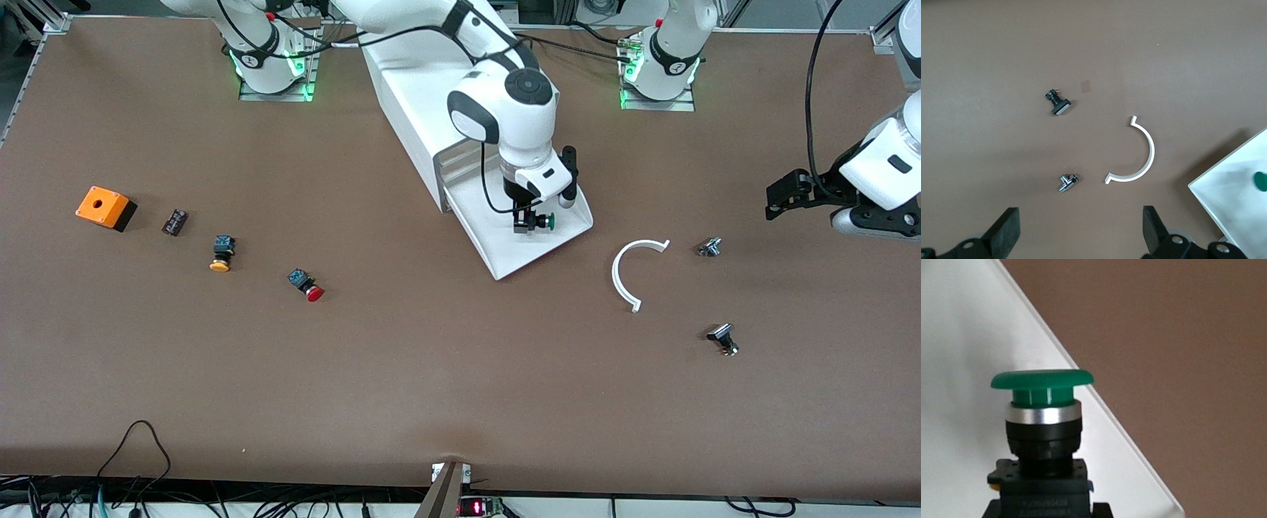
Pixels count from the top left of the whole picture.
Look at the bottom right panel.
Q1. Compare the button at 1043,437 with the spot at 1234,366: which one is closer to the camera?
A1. the button at 1043,437

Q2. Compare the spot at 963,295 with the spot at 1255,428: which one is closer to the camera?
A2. the spot at 963,295

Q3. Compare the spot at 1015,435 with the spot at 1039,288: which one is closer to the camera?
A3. the spot at 1015,435

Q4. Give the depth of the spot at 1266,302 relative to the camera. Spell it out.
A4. three hundred fifty-seven millimetres

